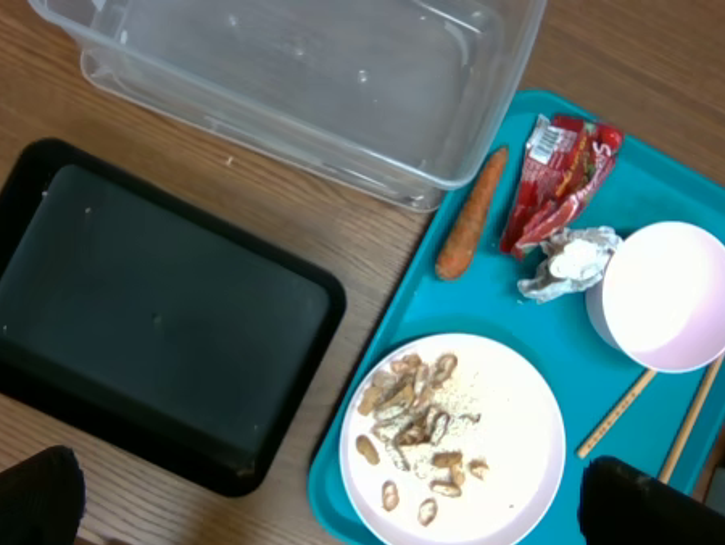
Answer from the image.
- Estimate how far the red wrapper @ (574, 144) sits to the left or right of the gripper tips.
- The side-to-side move that centers the gripper on the red wrapper @ (574, 144) is 20.2cm right.
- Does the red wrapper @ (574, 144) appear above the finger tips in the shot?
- Yes.
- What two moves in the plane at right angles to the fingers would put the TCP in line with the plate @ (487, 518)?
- To point right at the plate @ (487, 518), I need to shift 13.0cm right and 29.1cm down.
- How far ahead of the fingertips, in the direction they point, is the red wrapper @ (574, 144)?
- The forward distance from the fingertips along the gripper's axis to the red wrapper @ (574, 144) is 37.7cm.
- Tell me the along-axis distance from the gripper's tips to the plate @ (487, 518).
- Depth-wise, along the approach, the plate @ (487, 518) lies in front of the fingers by 23.8cm.
